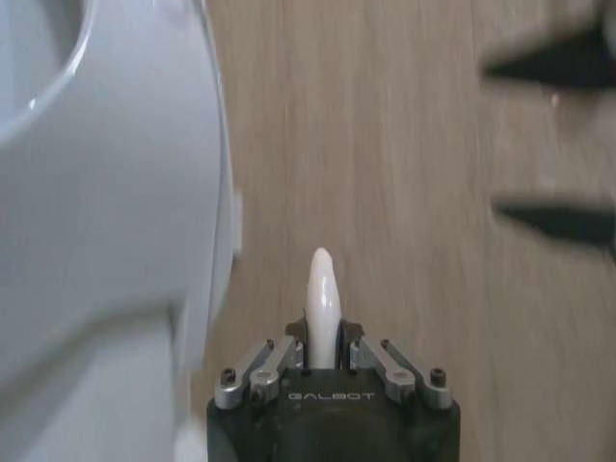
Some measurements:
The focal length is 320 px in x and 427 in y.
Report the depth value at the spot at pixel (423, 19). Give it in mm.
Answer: Roughly 464 mm.
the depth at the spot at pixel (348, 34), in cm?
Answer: Roughly 52.0 cm.
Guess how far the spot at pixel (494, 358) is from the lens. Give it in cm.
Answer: I'd estimate 38.8 cm.
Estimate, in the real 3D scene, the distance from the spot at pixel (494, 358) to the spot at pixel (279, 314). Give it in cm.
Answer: It's about 32.2 cm.
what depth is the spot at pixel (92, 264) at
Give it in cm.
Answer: Its depth is about 16.7 cm.
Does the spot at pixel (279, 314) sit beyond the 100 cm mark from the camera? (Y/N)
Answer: N.
